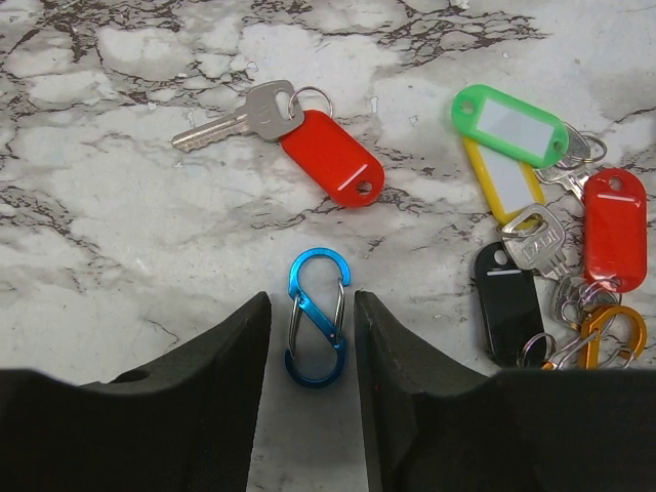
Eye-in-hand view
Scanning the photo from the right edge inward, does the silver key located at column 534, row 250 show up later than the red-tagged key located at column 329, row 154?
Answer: no
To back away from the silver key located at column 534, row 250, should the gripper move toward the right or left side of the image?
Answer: left
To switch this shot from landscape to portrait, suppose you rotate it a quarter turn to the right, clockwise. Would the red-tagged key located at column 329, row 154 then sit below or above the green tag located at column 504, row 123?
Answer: above
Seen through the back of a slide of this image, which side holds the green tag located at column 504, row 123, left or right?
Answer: left
